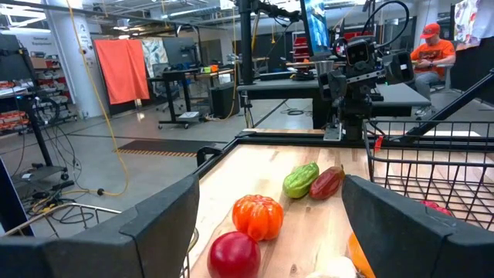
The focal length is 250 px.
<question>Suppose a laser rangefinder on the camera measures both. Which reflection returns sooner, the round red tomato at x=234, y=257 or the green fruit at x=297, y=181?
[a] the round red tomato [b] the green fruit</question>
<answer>[a]</answer>
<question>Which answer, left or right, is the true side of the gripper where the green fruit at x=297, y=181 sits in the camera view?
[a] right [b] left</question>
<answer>[a]</answer>
